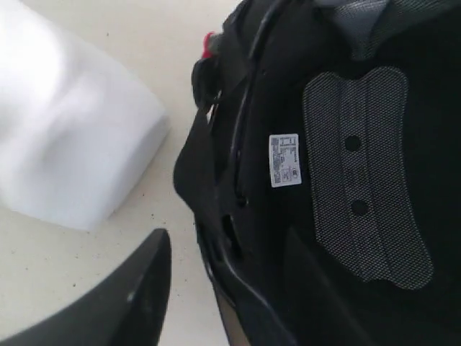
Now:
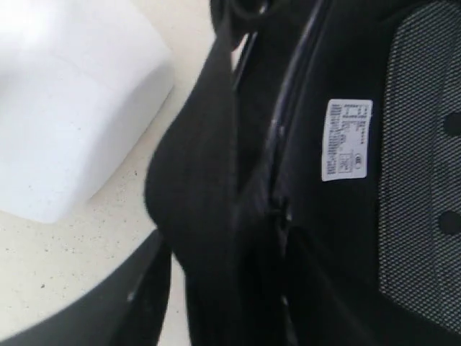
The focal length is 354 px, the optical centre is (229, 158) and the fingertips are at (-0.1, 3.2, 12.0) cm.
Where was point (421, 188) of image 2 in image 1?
[337, 187]
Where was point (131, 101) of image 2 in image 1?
[143, 142]
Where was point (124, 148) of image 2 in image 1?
[135, 178]
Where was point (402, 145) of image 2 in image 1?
[321, 160]
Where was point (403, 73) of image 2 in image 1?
[313, 115]
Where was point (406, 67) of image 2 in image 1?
[314, 111]
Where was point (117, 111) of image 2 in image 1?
[134, 149]
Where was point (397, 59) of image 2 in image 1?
[308, 107]
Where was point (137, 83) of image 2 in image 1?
[146, 131]
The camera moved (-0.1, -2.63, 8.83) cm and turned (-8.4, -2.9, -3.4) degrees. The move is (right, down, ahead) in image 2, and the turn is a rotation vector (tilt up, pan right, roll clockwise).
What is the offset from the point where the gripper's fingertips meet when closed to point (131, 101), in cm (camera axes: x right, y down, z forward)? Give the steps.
Same point in image 1: (143, 142)
Lens distortion: small
With the camera's turn undone = (143, 142) rotated by (8.4, 2.9, 3.4) degrees = (163, 85)
Disparity in x = 163 - 131 = 32 px
Pixels from centre = 163 - 229 = -66 px
Depth = (focal length * move right - pixels from centre * move ahead) / disparity = (354 * (-0.1) - (-66) * 8.83) / 32 = (-35.4 - (-582.78)) / 32 = 547.38 / 32 = 17.1 cm
Right of the camera = (x - centre x) * depth / focal length = (131 - 229) * 17.1 / 354 = -4.7 cm
Down from the camera = (y - centre y) * depth / focal length = (101 - 158) * 17.1 / 354 = -2.8 cm
Offset = (right, down, depth) - fingertips = (-4.7, -2.8, 17.1) - (-0.1, 3.2, 12.0) = (-4.6, -6.0, 5.1) cm
If I closed now, would that point be between the fingertips? no
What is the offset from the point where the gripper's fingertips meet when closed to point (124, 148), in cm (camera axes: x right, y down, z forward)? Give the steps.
Same point in image 1: (135, 178)
Lens distortion: small
With the camera's turn undone = (135, 178) rotated by (8.4, 2.9, 3.4) degrees = (154, 121)
Disparity in x = 154 - 124 = 30 px
Pixels from centre = 154 - 229 = -75 px
Depth = (focal length * move right - pixels from centre * move ahead) / disparity = (354 * (-0.1) - (-75) * 8.83) / 30 = (-35.4 - (-662.25)) / 30 = 626.85 / 30 = 20.9 cm
Right of the camera = (x - centre x) * depth / focal length = (124 - 229) * 20.9 / 354 = -6.2 cm
Down from the camera = (y - centre y) * depth / focal length = (148 - 158) * 20.9 / 354 = -0.6 cm
Offset = (right, down, depth) - fingertips = (-6.2, -0.6, 20.9) - (-0.1, 3.2, 12.0) = (-6.1, -3.8, 8.9) cm
If I closed now, would that point be between the fingertips? no
